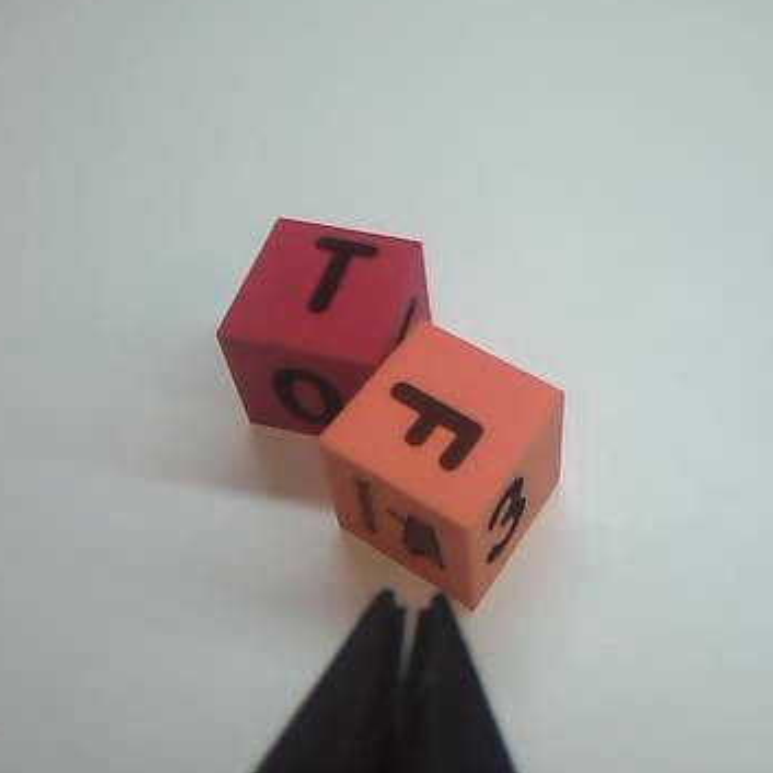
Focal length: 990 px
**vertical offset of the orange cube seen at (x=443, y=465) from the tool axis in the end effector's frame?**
11.0 cm down

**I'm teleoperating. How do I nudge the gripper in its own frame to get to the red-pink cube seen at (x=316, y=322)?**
5.3 cm left / 9.6 cm down / 18.2 cm forward

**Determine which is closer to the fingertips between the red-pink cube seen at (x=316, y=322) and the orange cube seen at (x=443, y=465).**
the orange cube

